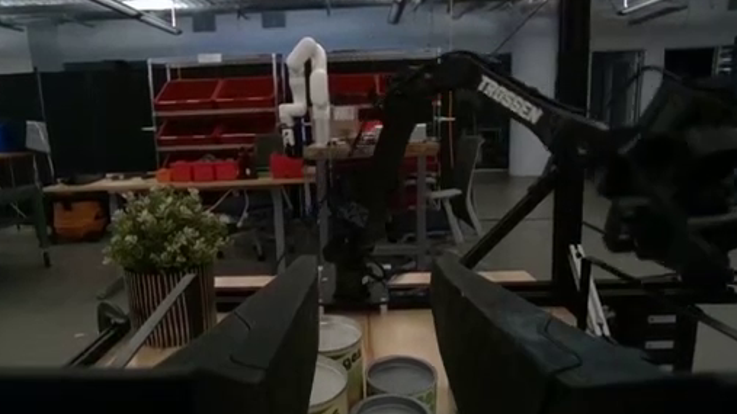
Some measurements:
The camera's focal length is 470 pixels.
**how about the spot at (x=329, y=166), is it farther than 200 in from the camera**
No.

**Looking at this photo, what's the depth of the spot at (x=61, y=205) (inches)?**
I'd estimate 177.2 in.

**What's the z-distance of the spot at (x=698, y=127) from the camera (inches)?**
Looks like 20.1 in.

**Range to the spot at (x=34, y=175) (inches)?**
Approximately 135.1 in.

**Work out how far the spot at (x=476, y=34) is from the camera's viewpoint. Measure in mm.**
5162 mm or so.

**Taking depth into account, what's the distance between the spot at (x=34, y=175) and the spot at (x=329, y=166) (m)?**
Roughly 2.424 m in a straight line.

